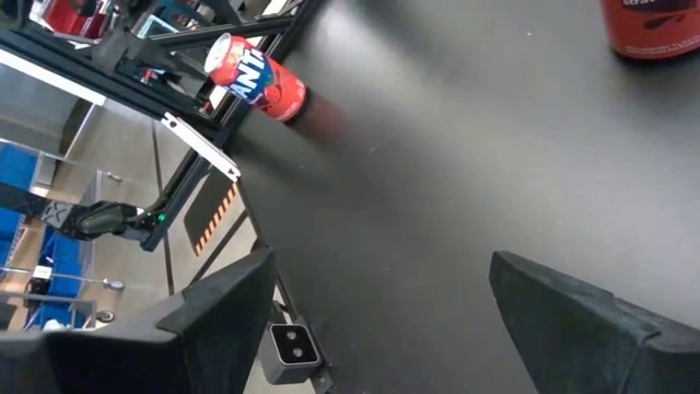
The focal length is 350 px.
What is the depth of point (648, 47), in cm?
21.8
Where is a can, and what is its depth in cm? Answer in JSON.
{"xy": [264, 83], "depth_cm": 45.3}
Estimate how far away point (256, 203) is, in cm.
50.0
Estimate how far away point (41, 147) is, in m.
4.610
